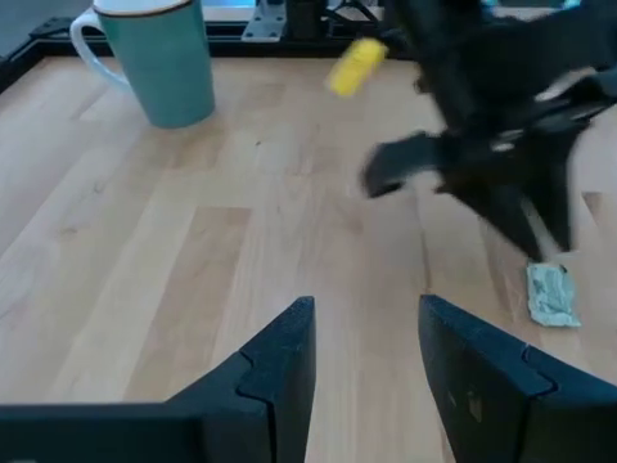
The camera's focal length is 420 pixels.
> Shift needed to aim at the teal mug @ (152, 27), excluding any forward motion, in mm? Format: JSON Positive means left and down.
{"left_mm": 163, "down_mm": -103}
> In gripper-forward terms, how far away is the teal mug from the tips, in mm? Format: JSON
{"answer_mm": 304}
